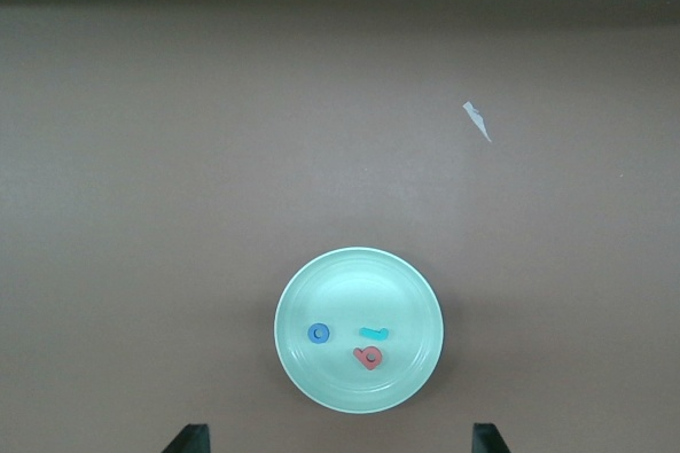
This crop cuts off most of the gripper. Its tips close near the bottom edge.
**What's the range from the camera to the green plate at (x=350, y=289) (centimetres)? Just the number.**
53.8

